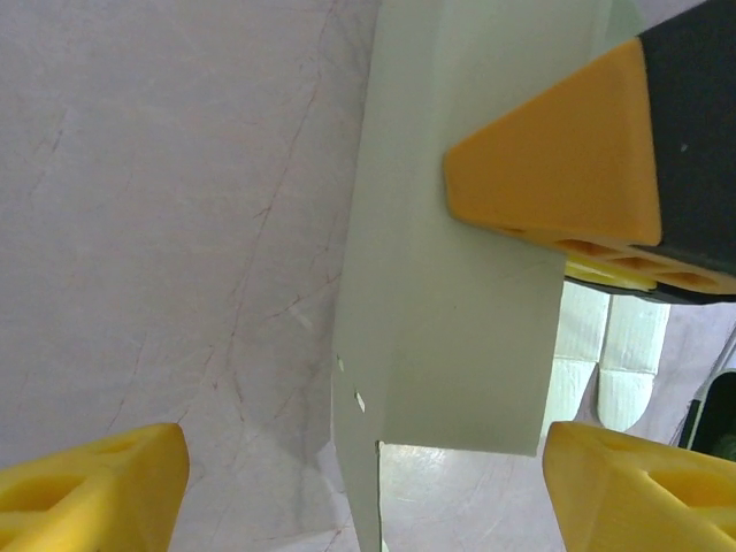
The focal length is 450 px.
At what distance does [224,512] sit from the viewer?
19.1 cm

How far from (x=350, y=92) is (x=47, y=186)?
0.123 m

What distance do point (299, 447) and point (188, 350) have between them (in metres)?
0.064

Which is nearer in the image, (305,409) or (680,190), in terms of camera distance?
(680,190)

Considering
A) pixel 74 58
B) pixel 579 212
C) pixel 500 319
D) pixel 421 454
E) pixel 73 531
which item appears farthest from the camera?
pixel 421 454

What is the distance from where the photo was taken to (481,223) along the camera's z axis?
9.2 cm

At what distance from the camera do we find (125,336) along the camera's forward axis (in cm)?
17.6

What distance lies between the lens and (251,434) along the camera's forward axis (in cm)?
19.2

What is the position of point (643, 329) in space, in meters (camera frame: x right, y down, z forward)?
(0.152, 0.028, 0.241)

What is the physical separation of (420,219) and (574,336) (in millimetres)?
168

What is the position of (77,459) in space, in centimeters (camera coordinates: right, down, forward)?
(-4.7, 3.0, 7.4)

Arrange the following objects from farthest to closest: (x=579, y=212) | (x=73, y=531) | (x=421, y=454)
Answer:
1. (x=421, y=454)
2. (x=579, y=212)
3. (x=73, y=531)

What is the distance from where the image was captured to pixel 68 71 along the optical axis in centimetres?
16.4

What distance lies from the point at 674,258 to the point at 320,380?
0.487 ft

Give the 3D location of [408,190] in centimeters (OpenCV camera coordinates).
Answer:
(1.1, -2.0, 10.4)

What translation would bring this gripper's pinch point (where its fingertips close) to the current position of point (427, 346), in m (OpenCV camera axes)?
(0.014, -0.020, 0.009)

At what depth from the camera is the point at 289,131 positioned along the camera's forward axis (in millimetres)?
186

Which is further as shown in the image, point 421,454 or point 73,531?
point 421,454

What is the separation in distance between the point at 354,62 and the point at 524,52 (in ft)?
0.354

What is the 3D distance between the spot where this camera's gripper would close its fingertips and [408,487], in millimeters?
138

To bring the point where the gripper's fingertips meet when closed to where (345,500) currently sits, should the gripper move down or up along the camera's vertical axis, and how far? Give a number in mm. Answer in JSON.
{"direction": "down", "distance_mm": 67}

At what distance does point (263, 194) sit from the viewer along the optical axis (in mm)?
186

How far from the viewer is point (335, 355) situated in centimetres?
18.9

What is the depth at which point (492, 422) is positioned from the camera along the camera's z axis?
10.7 cm

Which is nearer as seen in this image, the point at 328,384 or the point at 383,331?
the point at 383,331

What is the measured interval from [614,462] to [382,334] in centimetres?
5.6

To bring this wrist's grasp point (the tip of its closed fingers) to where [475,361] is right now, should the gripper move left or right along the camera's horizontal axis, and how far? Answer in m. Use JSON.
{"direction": "right", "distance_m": 0.026}
